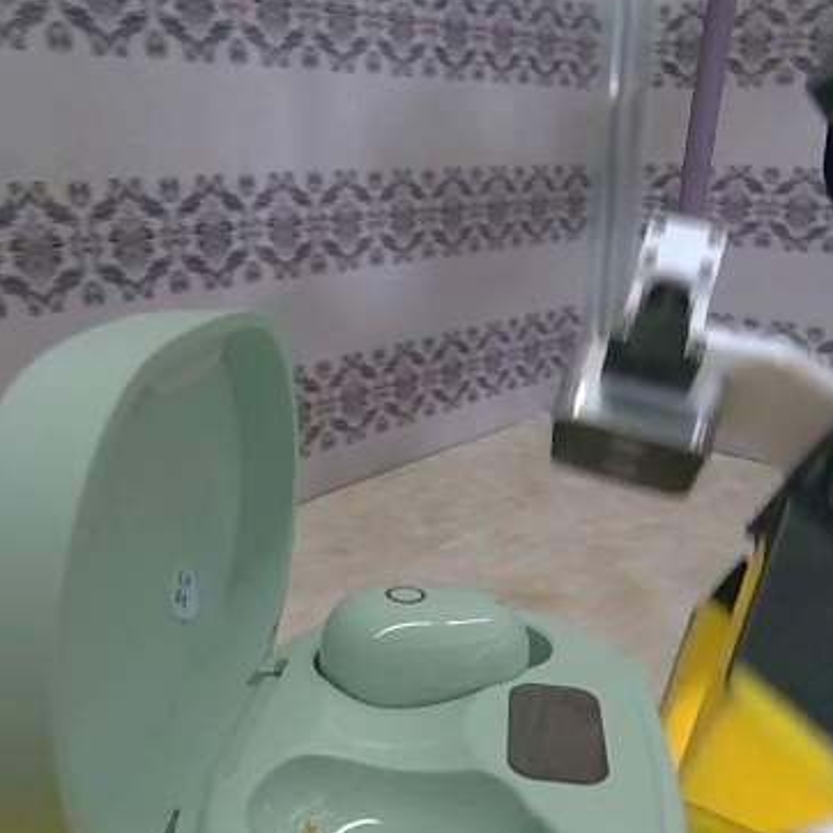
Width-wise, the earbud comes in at 1.2 cm.
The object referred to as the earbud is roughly 2.2 cm long.
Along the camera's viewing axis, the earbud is 9.2 cm out.
